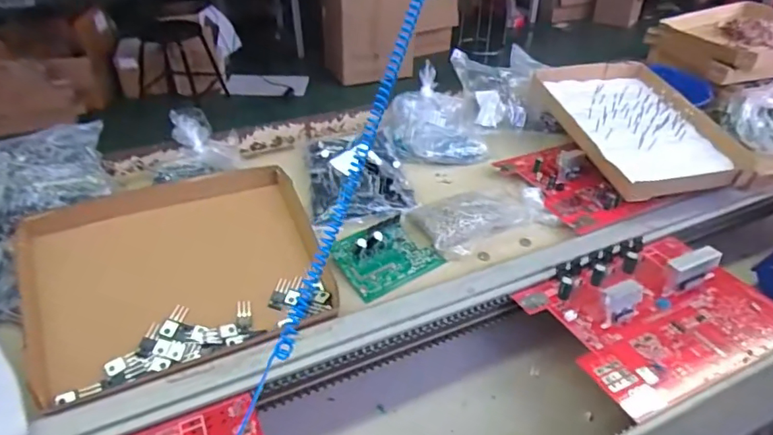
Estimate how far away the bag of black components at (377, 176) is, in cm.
81.2
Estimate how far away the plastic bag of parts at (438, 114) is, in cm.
91.3
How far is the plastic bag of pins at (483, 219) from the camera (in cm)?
75.8
